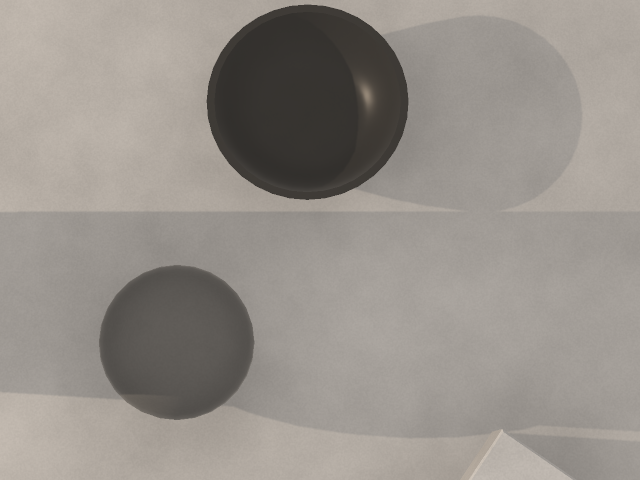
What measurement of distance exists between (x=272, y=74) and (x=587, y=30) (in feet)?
0.423

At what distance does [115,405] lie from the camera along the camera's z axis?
528 millimetres

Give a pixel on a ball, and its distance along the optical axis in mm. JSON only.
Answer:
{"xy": [176, 342], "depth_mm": 475}

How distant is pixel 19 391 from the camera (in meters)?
0.529

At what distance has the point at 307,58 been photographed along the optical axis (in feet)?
1.790

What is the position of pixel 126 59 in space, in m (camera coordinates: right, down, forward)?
(-0.078, -0.073, 0.552)

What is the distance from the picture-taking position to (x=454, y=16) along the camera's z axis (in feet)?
1.819

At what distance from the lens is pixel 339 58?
0.543 meters

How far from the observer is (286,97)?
0.545 meters

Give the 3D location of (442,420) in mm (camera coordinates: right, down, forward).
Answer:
(47, 69, 526)

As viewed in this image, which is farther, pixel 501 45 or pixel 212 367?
pixel 501 45

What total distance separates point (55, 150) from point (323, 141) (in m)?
0.107

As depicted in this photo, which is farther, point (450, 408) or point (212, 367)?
point (450, 408)

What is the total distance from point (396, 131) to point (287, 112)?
49 millimetres

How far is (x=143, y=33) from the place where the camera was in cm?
55.4

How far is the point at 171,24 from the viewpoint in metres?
0.554

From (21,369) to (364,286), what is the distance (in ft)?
0.450
